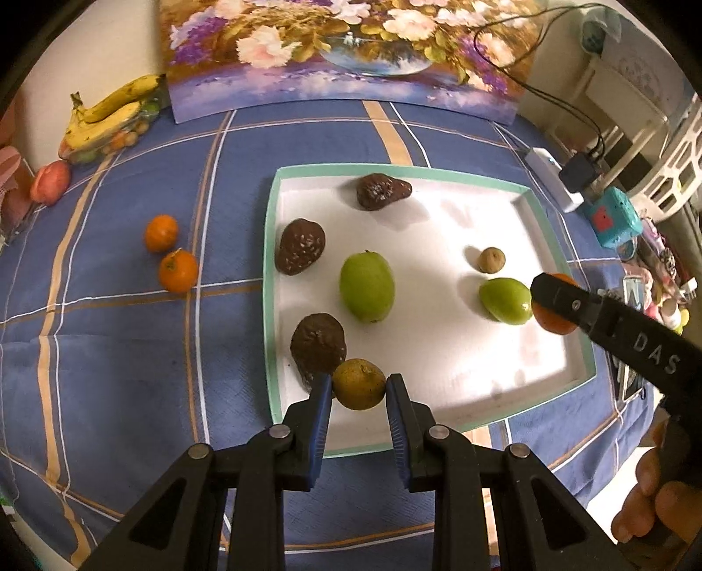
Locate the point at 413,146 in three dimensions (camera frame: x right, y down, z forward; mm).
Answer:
(72, -199, 281)

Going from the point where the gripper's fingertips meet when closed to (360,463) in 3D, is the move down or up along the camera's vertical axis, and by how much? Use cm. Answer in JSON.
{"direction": "down", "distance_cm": 7.5}

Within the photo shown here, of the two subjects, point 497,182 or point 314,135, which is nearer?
point 497,182

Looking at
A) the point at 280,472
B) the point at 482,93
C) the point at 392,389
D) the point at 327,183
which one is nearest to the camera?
the point at 280,472

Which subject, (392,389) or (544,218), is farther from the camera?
(544,218)

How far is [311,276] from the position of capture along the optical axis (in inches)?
8.32

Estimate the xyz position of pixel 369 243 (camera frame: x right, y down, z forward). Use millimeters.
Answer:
(12, -57, 229)

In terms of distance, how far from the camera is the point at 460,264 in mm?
235

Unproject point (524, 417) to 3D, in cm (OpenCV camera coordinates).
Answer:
(15.2, 9.8, 19.3)

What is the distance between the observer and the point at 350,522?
151 millimetres

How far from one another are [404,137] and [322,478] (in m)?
0.37

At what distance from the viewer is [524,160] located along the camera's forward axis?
33.4cm

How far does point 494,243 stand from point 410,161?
0.425 ft

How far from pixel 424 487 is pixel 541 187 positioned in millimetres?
439

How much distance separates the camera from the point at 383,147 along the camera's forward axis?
27.1 cm

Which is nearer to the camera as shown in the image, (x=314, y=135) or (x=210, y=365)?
(x=210, y=365)

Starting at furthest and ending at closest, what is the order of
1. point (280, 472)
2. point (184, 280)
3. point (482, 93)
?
point (482, 93), point (184, 280), point (280, 472)

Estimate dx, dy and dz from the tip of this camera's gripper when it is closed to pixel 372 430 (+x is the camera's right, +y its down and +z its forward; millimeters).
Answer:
(13, 52, 49)

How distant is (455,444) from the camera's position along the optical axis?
0.229 ft

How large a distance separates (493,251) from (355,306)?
141mm

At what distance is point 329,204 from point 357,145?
100mm

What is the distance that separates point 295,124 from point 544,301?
0.33 metres

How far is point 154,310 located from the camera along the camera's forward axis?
0.19 m

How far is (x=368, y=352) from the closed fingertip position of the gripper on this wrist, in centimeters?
6.7

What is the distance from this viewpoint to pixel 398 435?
0.09 metres

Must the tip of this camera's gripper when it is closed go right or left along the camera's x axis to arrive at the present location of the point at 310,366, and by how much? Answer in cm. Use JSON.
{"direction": "left", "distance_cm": 2.8}

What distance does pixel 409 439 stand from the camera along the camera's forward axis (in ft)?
0.25
